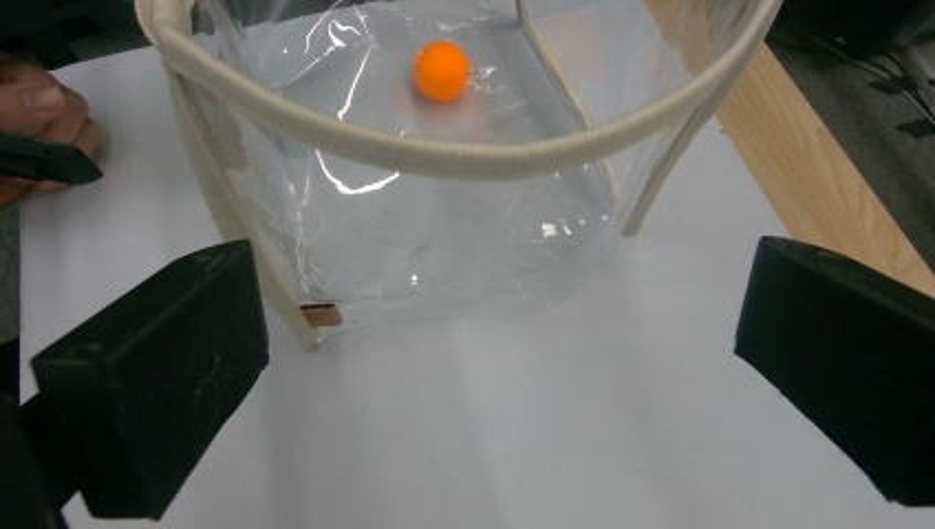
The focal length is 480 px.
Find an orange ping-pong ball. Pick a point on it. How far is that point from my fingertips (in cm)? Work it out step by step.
Where the fingertips would meet: pixel (504, 292), depth ≈ 11.2 cm
Orange ping-pong ball: pixel (442, 62), depth ≈ 34.0 cm
Forward = object depth − fingertip depth = 34.0 − 11.2 = 22.8 cm
Right of the fingertips ≈ -2.6 cm
Down from the fingertips ≈ -15.0 cm
Total distance = √(forward² + right² + down²) = √(22.8² + (-2.6)² + (-15.0)²) = 27.4 cm
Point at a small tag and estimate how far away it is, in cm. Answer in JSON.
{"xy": [323, 314], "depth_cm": 25.1}
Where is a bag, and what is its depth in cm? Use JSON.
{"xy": [420, 208], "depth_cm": 32.9}
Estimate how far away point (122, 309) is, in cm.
6.3
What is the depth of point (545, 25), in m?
0.394
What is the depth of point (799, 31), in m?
1.315
